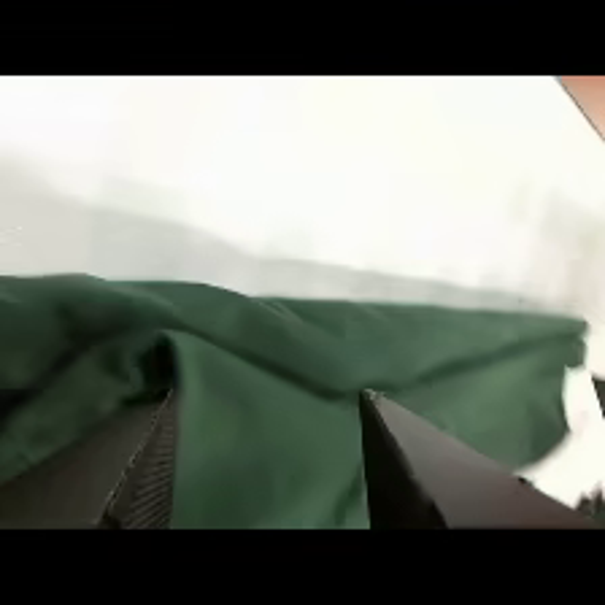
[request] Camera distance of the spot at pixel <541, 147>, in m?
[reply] Around 0.442 metres
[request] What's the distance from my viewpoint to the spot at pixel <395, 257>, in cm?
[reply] Around 34.0 centimetres
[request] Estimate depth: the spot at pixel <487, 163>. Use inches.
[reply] Around 15.2 inches
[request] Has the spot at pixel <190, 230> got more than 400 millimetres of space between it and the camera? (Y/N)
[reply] N
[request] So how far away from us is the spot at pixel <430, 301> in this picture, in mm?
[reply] Around 388 millimetres
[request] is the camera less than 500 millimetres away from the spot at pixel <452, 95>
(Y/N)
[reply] Y
